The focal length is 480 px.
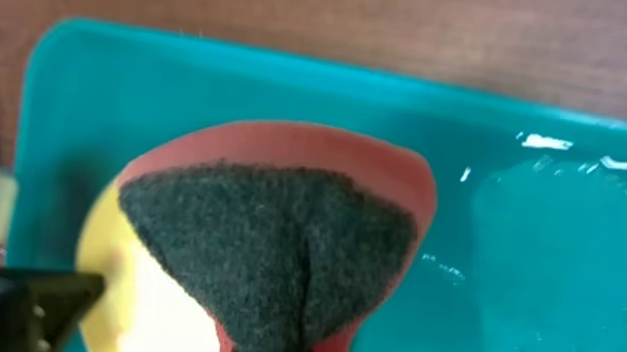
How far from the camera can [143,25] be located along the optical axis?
1.015 ft

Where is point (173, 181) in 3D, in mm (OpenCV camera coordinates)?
(-25, 1, 84)

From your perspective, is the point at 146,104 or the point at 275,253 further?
the point at 146,104

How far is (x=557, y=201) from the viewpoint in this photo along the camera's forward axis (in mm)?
234

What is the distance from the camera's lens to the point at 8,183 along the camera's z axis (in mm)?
234

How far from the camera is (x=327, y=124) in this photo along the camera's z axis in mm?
269

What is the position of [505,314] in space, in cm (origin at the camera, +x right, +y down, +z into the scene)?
(9.4, 6.8, 24.3)

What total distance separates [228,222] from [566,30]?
8.35 inches

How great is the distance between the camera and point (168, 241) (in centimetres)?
8.4

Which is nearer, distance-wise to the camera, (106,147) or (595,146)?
(595,146)

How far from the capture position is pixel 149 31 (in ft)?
0.957

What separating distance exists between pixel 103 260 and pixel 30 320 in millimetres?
86

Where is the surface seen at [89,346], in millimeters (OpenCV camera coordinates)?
(-156, 120, 319)

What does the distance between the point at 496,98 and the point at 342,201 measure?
179 millimetres

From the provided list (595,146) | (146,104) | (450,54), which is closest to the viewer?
(595,146)

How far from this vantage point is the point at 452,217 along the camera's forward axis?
25.0 centimetres

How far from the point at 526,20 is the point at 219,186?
20.8 centimetres

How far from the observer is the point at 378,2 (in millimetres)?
260

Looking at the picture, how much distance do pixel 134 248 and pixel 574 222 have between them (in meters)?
0.255

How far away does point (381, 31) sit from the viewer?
0.260 m

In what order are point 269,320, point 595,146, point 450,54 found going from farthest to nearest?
1. point 450,54
2. point 595,146
3. point 269,320

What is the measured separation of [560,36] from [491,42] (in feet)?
0.097

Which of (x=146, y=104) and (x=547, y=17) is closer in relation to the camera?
(x=547, y=17)
